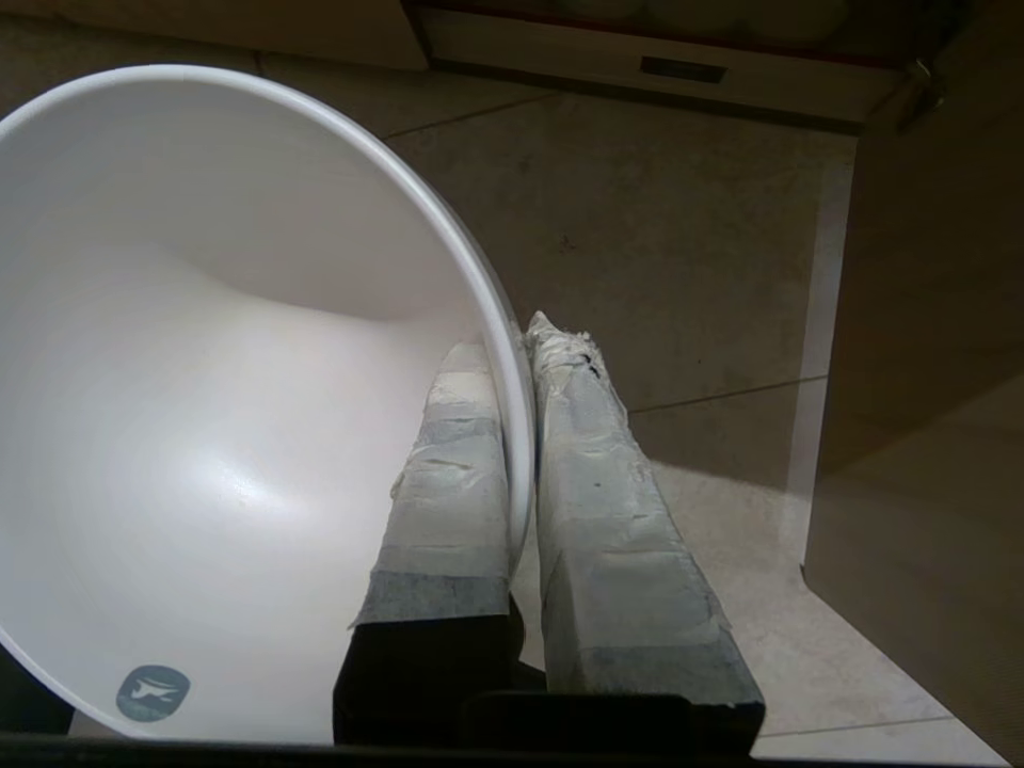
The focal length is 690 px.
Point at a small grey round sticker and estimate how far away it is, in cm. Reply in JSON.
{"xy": [155, 686], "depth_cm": 13.3}
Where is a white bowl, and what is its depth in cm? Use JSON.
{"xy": [197, 286], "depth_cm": 15.4}
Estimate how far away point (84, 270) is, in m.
0.139
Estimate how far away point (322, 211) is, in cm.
13.6
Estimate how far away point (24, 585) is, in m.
0.134
